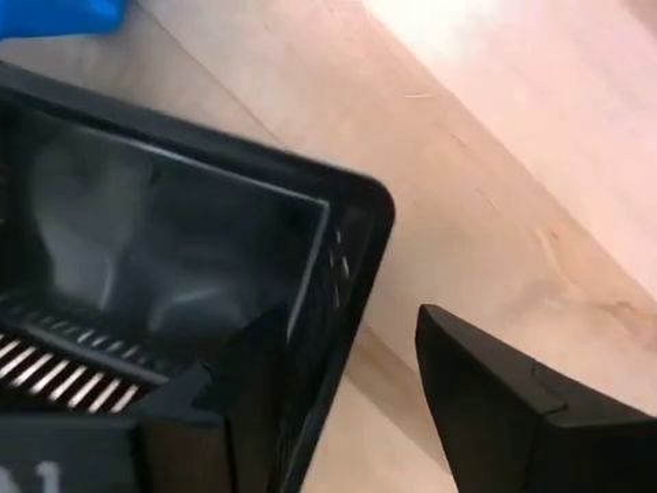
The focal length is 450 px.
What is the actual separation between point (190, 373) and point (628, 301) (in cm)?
13.6

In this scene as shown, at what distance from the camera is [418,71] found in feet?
0.438

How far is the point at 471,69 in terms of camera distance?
131 millimetres

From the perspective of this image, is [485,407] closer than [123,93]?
Yes

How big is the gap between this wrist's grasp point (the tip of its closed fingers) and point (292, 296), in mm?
49

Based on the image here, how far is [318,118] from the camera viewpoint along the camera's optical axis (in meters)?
0.141

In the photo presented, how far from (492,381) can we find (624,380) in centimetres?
10.3

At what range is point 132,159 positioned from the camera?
151 millimetres

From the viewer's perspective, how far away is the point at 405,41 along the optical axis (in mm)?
132

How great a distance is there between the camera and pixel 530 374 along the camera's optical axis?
0.231ft

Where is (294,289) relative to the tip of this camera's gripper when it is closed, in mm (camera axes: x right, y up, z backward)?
(-18, 4, -45)

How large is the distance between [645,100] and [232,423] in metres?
0.139

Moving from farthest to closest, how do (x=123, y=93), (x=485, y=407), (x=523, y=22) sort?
(x=123, y=93) → (x=523, y=22) → (x=485, y=407)

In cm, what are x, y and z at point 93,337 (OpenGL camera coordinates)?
(-9.3, -3.6, -16.9)

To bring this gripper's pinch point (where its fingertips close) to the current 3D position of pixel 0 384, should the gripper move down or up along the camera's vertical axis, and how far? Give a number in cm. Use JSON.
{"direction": "down", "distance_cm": 3.0}

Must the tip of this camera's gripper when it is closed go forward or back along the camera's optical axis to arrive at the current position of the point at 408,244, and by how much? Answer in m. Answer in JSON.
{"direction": "forward", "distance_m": 0.037}

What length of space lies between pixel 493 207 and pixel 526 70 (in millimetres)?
41

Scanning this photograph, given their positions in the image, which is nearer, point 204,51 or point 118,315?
point 204,51

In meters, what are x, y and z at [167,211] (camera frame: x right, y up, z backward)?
(-0.057, 0.012, -0.154)

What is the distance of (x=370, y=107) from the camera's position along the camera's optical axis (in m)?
0.138

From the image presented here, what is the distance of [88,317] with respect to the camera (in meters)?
0.169

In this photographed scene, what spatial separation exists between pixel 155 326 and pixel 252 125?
85 millimetres

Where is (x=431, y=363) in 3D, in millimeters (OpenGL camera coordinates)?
(23, -26, -100)

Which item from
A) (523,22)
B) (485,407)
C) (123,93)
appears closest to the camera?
(485,407)

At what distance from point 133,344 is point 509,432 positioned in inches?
5.71

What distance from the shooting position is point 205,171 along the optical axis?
0.148 m
